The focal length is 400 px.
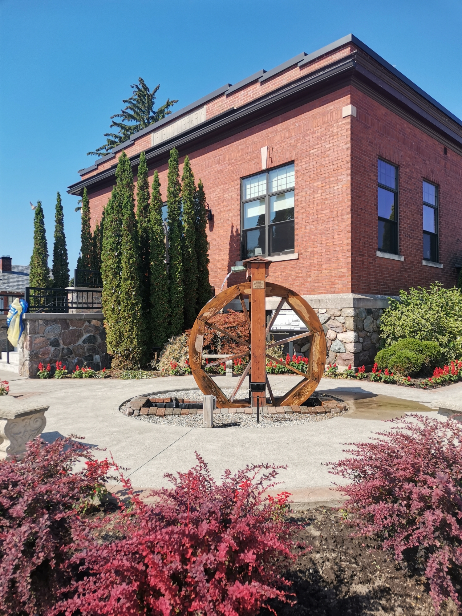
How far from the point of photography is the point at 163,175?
1491 cm

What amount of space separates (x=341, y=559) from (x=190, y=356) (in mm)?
3959

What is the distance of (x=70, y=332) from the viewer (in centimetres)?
1067

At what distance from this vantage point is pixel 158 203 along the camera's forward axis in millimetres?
11344

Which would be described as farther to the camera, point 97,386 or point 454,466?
point 97,386

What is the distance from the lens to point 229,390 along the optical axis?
7.36m

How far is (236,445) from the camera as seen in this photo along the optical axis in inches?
170

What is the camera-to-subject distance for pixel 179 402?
661 centimetres

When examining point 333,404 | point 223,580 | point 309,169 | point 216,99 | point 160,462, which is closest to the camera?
point 223,580

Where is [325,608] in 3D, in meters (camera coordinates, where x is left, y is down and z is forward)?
(-0.48, 1.52, 2.02)

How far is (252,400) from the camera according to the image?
592 centimetres

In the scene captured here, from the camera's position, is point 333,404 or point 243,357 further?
point 243,357

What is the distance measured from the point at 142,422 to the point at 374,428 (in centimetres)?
298

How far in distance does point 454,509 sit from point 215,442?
8.93 feet

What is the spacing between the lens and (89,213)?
1739 centimetres

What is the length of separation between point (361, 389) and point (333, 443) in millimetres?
3560

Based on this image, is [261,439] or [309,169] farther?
[309,169]

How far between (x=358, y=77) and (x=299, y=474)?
990 centimetres

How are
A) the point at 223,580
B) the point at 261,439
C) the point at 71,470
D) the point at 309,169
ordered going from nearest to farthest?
the point at 223,580, the point at 71,470, the point at 261,439, the point at 309,169

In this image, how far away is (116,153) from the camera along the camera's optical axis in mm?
18375

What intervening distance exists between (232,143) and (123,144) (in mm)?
7546

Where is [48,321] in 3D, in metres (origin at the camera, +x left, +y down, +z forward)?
(4.72, 0.35, 10.32)

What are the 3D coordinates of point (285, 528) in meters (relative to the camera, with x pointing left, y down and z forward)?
(-0.27, 1.10, 1.99)
